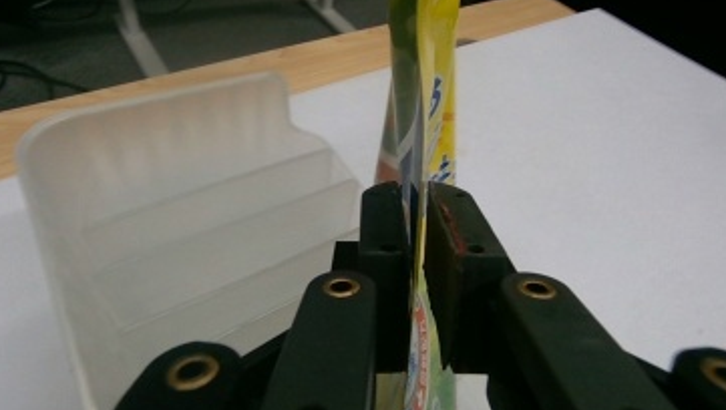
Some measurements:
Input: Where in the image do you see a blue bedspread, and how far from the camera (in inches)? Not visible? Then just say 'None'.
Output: None
Input: Give the depth of the surface at column 646, row 336 relative to the camera. In inches, please. Reply in plain English.
Output: The surface at column 646, row 336 appears at a camera distance of 10.8 inches.
Input: Say the depth of the holder seen at column 186, row 226. In inches, please. Reply in plain English. Not visible? Then just say 'None'.
Output: By my estimate, the holder seen at column 186, row 226 is 9.2 inches from the camera.
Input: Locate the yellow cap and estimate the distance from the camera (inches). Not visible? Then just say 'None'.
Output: None
